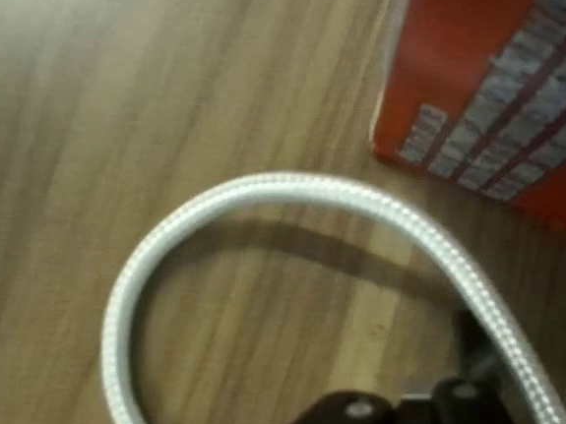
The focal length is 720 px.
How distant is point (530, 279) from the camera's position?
0.174 m

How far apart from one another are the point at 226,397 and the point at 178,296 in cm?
2.6

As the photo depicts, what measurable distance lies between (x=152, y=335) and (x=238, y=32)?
2.94 inches

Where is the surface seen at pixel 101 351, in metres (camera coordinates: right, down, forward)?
(-0.040, 0.032, 0.172)

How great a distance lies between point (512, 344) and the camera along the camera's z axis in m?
0.146

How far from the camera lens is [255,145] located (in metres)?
0.178

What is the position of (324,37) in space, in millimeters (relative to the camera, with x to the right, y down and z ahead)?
(11, -43, 182)

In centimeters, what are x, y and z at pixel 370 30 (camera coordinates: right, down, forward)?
(2.2, -4.5, 18.3)

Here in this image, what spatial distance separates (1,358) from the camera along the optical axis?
17.3 centimetres

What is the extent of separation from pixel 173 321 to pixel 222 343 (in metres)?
0.012

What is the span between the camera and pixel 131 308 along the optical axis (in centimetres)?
17.2

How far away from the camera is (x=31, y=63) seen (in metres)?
0.181

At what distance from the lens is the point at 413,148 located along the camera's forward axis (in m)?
0.154

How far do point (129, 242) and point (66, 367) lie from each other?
31 millimetres

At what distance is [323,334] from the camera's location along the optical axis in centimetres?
17.2

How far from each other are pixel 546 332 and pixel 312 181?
0.228 feet

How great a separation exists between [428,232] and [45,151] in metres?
0.089

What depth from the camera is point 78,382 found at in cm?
17.2
